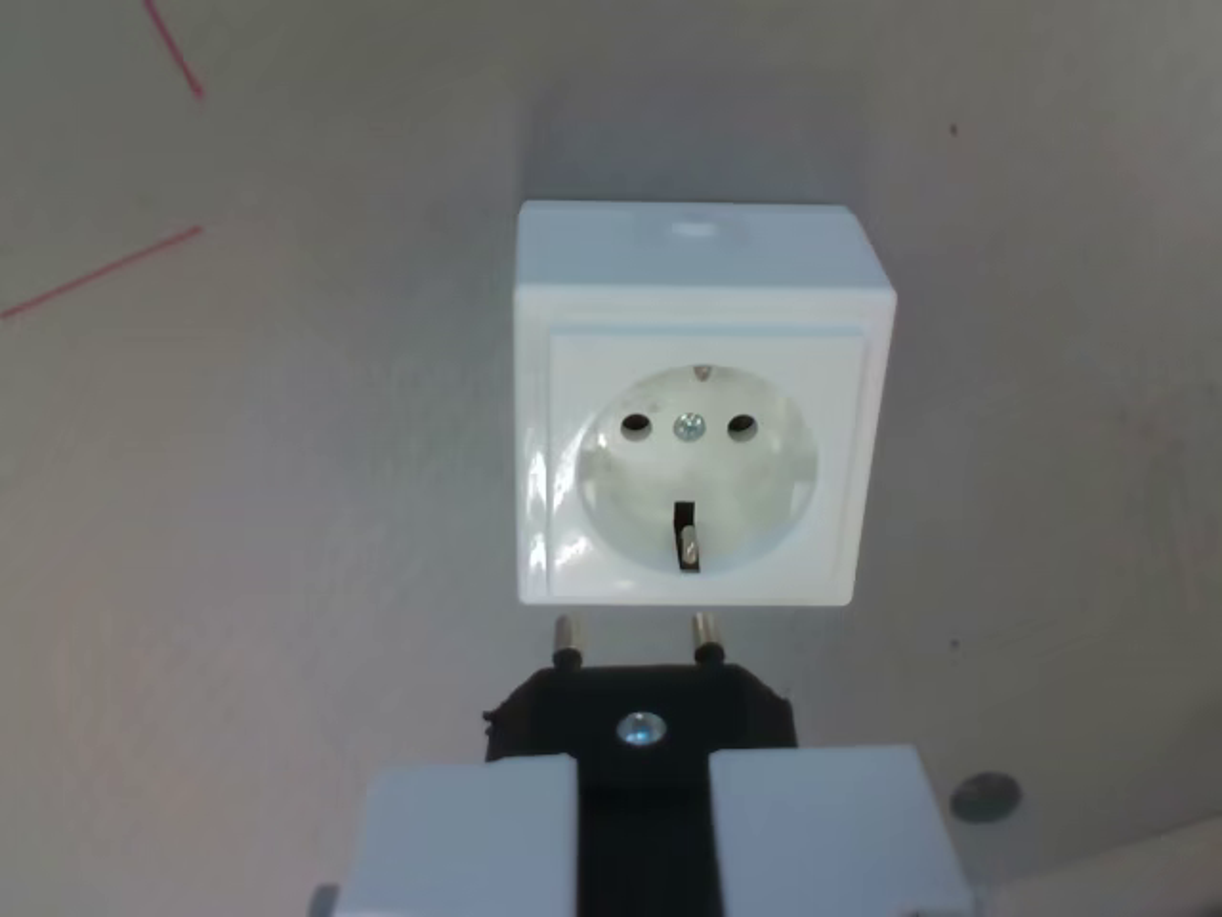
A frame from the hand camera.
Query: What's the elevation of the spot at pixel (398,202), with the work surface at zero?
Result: Its height is 0.000 m.
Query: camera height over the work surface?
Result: The camera is at 0.220 m.
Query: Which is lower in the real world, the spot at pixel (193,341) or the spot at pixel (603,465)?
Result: The spot at pixel (193,341) is lower.
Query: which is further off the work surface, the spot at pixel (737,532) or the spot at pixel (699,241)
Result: It's the spot at pixel (737,532).
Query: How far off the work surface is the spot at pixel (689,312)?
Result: It's 0.049 m up.
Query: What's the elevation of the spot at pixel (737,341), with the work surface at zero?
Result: It's 0.051 m up.
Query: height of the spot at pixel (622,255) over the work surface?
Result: Its height is 0.032 m.
